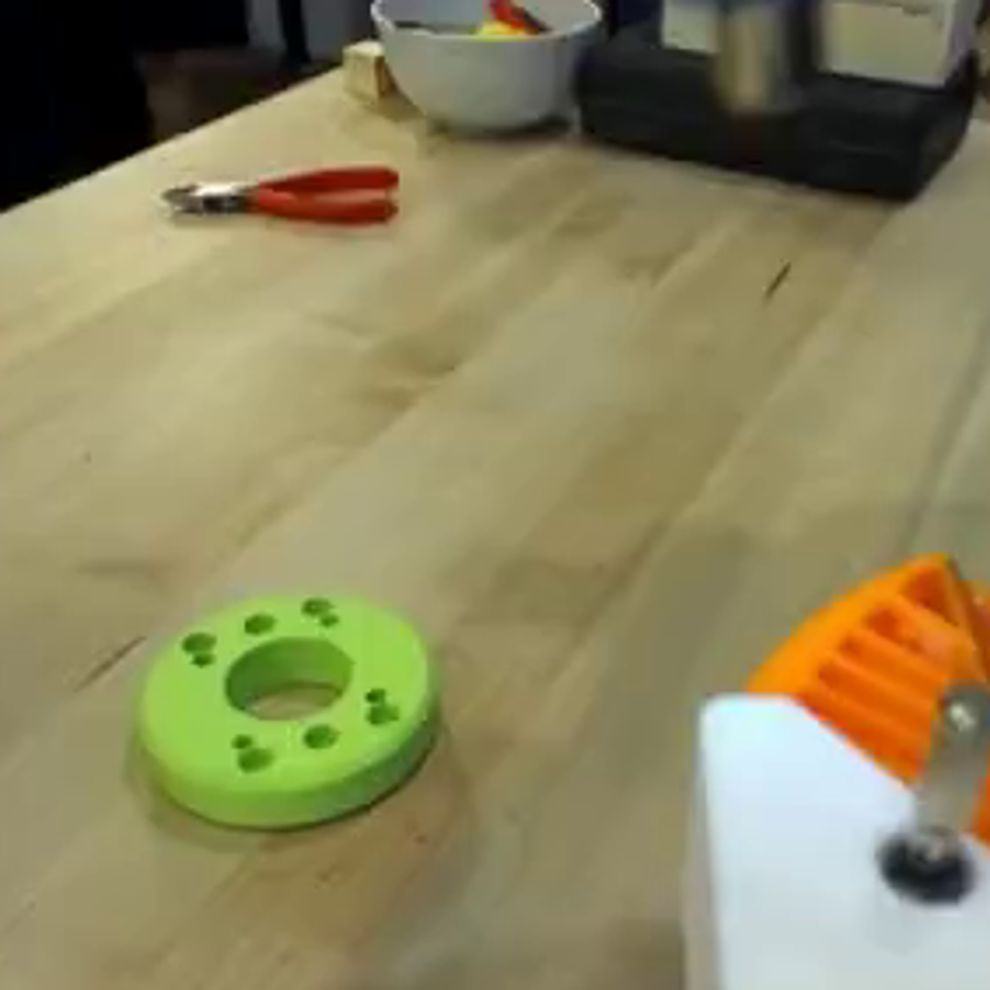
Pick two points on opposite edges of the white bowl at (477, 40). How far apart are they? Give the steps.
Physical size ≈ 12.3 cm
Edges: (386, 57), (578, 57)
Size in pixels = 578 − 386 = 192 px
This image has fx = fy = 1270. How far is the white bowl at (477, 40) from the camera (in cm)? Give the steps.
Depth = focal length × physical size ÷ size in pixels = 1270 × 12.3 ÷ 192 = 81.4 cm
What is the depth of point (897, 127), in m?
0.76
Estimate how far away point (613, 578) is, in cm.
46.6
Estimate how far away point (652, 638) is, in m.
0.44
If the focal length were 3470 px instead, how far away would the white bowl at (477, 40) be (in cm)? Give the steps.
Depth = focal length × physical size ÷ size in pixels = 3470 × 12.3 ÷ 192 = 222.3 cm
